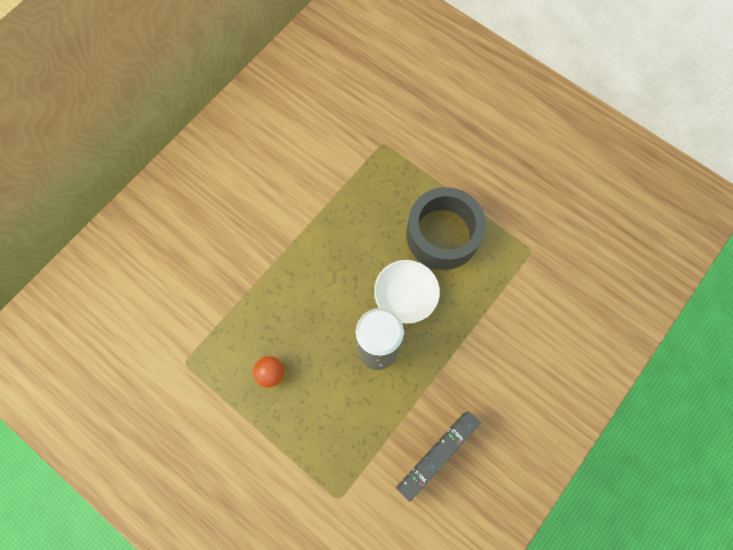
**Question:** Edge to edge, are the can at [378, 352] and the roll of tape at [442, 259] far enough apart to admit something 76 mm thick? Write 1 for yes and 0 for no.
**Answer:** 1

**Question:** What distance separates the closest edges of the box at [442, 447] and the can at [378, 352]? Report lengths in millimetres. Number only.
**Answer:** 108

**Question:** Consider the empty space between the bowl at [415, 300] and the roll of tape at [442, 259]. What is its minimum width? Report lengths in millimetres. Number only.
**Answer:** 9

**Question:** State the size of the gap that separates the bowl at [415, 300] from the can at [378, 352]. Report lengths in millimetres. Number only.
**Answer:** 14

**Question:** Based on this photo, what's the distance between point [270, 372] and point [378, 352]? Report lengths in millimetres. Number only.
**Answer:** 163

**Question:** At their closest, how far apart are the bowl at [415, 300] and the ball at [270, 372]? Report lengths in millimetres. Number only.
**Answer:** 144

